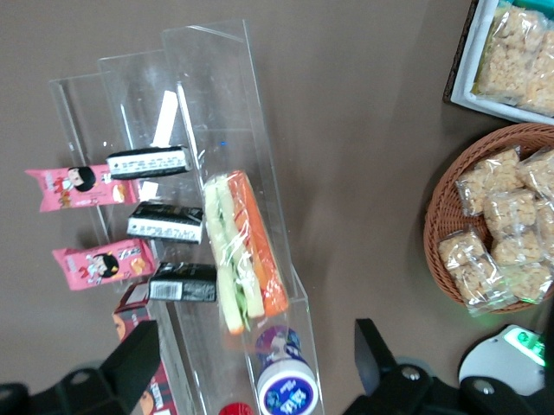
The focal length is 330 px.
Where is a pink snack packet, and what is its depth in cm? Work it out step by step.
Pixel: (83, 186)
Endpoints: (79, 167), (82, 207)
Apparent span = √((82 − 79)² + (207 − 167)²) = 40 px
Physical span ≈ 4.8 cm
Distance from the camera = focal length × physical span / apparent span = 330 × 4.8 / 40 = 39.6 cm
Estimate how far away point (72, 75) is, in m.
0.42
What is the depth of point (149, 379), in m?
0.13
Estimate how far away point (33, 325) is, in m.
0.49
